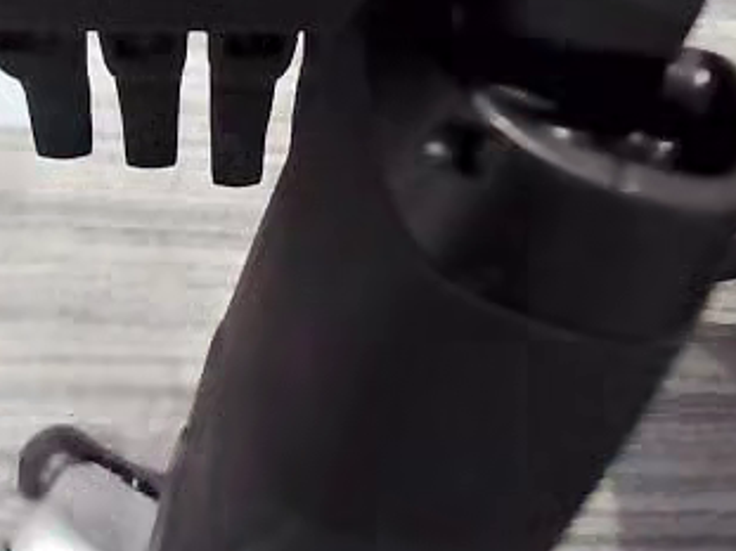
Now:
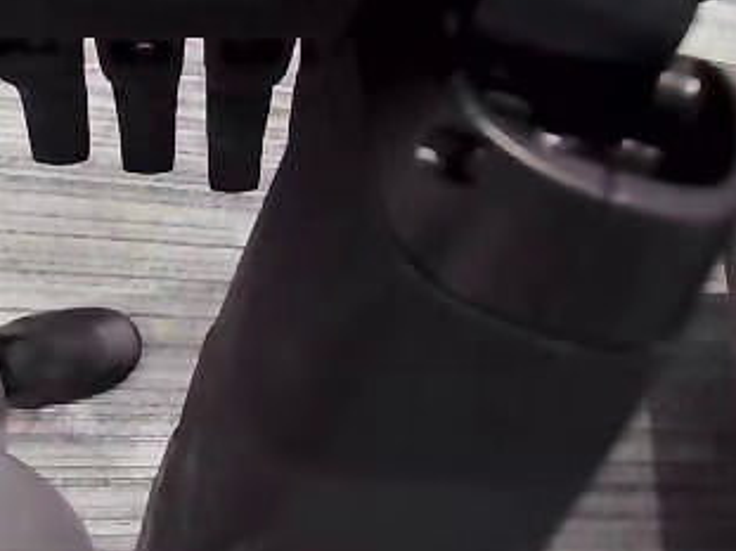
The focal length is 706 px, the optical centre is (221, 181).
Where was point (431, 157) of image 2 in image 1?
[441, 151]
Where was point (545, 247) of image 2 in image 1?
[555, 239]
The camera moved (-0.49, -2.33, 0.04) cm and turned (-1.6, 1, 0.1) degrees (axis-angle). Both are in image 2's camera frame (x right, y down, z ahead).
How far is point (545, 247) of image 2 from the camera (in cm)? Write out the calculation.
Match in image 1: (555, 239)
Lens distortion: small
Corrected for the turn = (555, 239) rotated by (1.6, -1, -0.1) degrees = (540, 218)
Parallax in y = 218 − 247 = -29 px
Pixels from centre = 218 − 181 = 37 px
Depth = (focal length × move down − pixels from centre × move ahead) ÷ parallax = (706 × (-2.33) − 37 × 0.04) ÷ (-29) = (-1644.98 − 1.48) ÷ (-29) = -1646.46 ÷ (-29) = 56.8 cm
